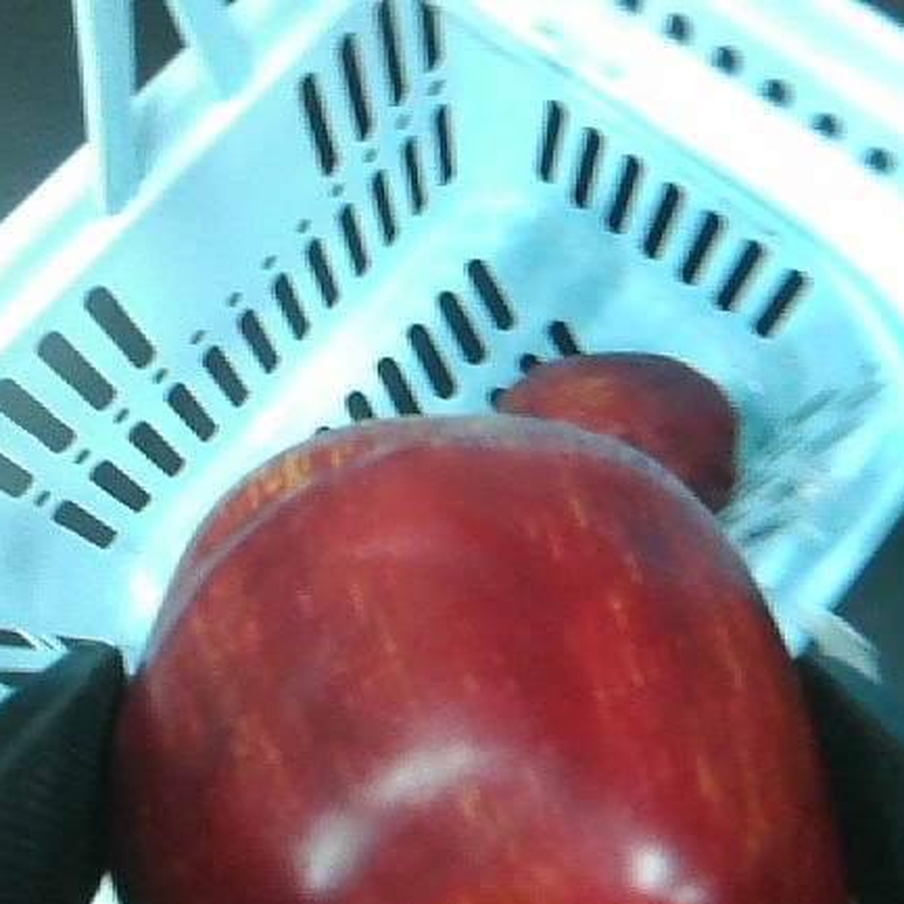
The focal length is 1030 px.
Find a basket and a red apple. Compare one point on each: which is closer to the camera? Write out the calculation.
Basket: at (364, 209), depth ≈ 35.4 cm
Red apple: at (466, 735), depth ≈ 8.5 cm
Comparison: 8.5 < 35.4
Answer: red apple
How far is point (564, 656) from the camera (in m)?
0.090
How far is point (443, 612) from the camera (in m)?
0.092
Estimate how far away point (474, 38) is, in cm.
30.8
